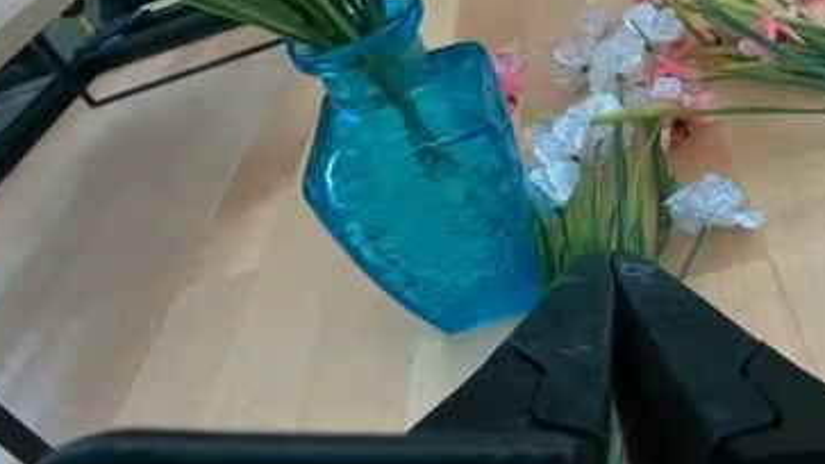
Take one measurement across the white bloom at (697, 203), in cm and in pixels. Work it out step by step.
Real size ≈ 3.0 cm
Opposite edges: (666, 206), (743, 200)
Size in pixels = sqrt((743 - 666)^2 + (206 - 200)^2) = 77 px
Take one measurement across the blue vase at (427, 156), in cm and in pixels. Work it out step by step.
Real size ≈ 7.3 cm
Opposite edges: (304, 193), (511, 132)
Size in pixels = sqrt((511 - 304)^2 + (193 - 132)^2) = 216 px
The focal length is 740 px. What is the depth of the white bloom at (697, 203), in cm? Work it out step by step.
Depth = focal length * real size / size in pixels = 740 * 3.0 / 77 = 28.8 cm
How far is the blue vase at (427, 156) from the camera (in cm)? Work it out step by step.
Depth = focal length * real size / size in pixels = 740 * 7.3 / 216 = 25.0 cm
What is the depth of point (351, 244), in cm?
25.4
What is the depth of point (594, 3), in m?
0.48
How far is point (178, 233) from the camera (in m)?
0.43
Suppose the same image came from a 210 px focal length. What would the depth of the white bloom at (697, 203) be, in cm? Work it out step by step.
Depth = focal length * real size / size in pixels = 210 * 3.0 / 77 = 8.2 cm
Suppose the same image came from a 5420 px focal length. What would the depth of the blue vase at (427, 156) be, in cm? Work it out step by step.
Depth = focal length * real size / size in pixels = 5420 * 7.3 / 216 = 183.2 cm
